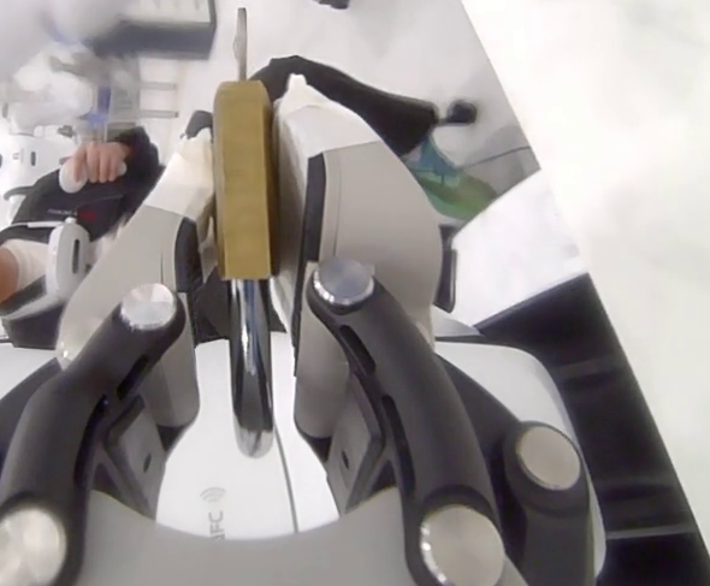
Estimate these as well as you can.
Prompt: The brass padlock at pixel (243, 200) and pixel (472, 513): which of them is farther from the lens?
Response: the brass padlock at pixel (243, 200)

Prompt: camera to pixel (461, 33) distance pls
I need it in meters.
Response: 1.340m

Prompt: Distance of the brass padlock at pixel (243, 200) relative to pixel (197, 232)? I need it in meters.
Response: 0.010m

